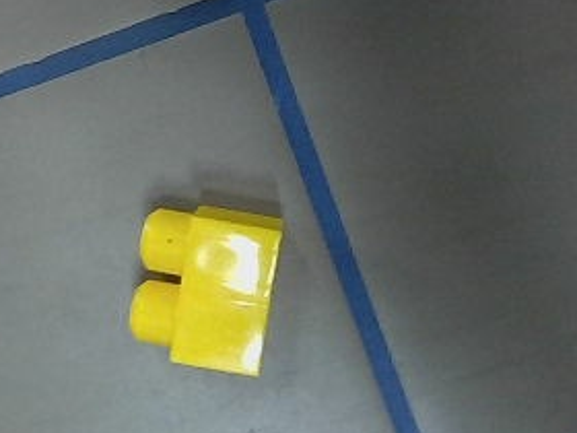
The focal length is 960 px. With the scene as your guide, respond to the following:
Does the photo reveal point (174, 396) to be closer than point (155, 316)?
No

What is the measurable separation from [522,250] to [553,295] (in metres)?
0.024

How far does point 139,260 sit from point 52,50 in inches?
3.89

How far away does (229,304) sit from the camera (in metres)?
0.392

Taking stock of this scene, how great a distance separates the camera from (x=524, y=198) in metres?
0.416

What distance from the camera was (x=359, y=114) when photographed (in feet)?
1.342

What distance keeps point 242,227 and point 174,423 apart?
104 millimetres

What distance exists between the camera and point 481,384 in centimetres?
43.1

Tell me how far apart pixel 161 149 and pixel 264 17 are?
2.84 inches

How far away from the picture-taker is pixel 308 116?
1.342 ft

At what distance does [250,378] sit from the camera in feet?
1.410

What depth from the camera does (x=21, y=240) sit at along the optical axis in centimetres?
41.7

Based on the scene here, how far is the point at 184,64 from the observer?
405 millimetres

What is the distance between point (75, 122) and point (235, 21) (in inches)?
3.24

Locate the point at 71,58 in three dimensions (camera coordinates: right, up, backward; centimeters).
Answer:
(-9.3, 6.8, -40.3)

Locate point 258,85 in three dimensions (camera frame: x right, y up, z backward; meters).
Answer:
(-0.013, 0.056, -0.406)

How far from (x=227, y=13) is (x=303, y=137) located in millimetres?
62

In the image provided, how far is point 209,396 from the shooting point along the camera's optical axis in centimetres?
43.1

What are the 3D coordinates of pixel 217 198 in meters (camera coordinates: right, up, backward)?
(-0.031, 0.008, -0.415)
